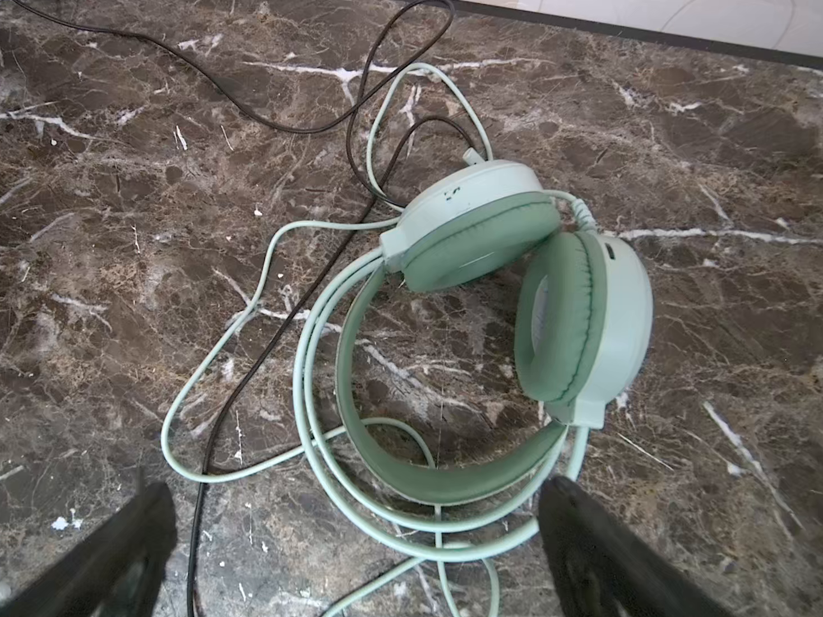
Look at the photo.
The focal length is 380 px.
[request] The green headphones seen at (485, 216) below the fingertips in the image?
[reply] No.
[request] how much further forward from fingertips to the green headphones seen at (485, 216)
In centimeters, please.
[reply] The green headphones seen at (485, 216): 13.7 cm.
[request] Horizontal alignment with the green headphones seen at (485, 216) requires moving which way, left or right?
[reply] Going by the photo, right.
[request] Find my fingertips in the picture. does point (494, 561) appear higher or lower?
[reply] In the picture, point (494, 561) appears lower than the fingertips.
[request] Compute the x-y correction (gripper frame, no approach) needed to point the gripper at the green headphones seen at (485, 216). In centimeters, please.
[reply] Shift 7.1 cm to the right and 2.5 cm up.
